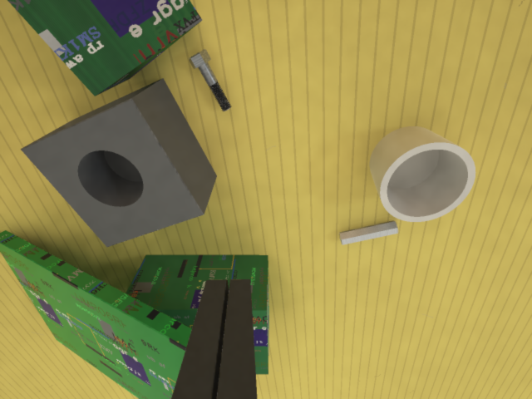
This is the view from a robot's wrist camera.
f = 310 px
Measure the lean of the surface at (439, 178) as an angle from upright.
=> Approximately 5°
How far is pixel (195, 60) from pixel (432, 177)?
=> Approximately 152 millimeters
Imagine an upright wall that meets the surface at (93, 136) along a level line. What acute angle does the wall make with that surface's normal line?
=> Approximately 0°
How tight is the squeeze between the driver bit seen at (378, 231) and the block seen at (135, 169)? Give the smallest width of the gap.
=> Approximately 94 millimeters
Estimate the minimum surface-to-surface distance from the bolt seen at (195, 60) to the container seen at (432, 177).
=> Approximately 88 millimeters
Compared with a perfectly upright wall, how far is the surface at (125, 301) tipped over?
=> Approximately 0°
